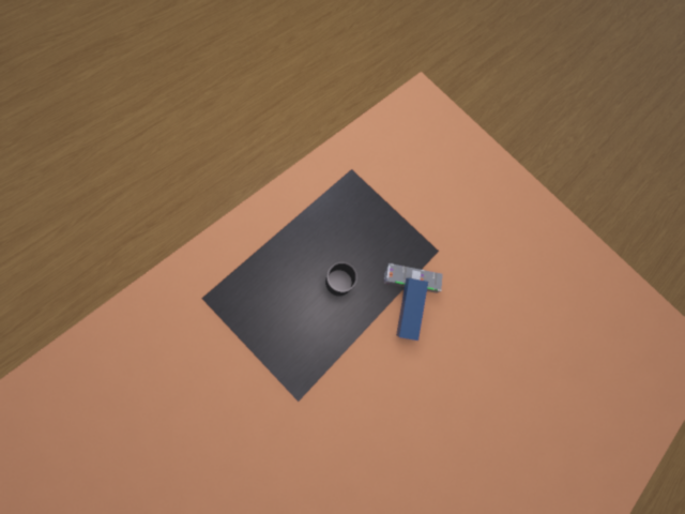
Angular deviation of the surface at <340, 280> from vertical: 90 deg
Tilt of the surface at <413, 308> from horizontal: 13 deg
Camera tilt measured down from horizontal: 72 deg
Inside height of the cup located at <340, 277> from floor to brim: 6 cm
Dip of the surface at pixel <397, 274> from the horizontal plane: 0 deg
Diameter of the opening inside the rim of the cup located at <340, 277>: 6 cm
